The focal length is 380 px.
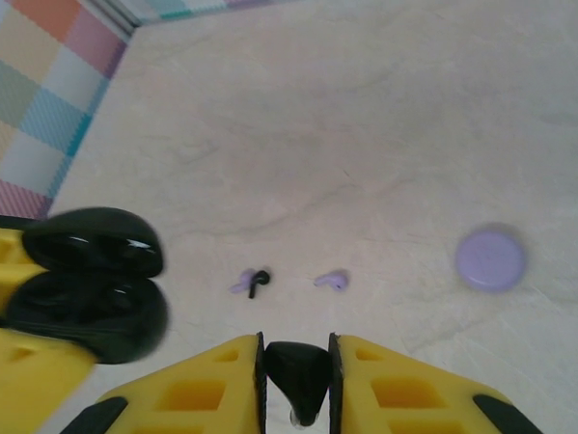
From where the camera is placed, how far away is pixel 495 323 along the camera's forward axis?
11.49 inches

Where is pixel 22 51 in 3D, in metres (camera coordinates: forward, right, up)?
(0.627, -0.444, 0.276)

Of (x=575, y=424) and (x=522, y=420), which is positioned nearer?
(x=522, y=420)

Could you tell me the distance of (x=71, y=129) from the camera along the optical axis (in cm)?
71.4

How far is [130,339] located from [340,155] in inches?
13.03

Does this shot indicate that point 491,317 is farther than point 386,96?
No

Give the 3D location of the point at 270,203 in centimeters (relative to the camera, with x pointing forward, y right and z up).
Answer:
(43.2, -2.1, 1.6)

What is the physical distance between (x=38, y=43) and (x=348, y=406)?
800mm

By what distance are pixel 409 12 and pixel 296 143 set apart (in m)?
0.201

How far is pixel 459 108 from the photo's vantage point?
36.6cm

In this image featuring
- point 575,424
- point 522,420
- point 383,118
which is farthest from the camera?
point 383,118

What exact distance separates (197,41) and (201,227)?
0.334 m

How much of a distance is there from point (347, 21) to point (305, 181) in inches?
8.78

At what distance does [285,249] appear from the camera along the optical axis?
0.402m

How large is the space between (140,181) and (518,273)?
1.593ft

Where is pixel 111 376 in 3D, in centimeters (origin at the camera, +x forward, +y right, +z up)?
(45.4, -21.2, -19.1)

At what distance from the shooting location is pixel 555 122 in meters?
0.321

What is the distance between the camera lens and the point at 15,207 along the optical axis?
2.146ft

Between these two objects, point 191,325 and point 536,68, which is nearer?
point 536,68

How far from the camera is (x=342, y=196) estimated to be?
393 mm

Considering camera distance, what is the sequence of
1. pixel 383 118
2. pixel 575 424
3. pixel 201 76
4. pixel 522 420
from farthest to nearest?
pixel 201 76 → pixel 383 118 → pixel 575 424 → pixel 522 420

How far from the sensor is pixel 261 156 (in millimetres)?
464

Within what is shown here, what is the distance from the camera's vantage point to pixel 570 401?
25.7 cm
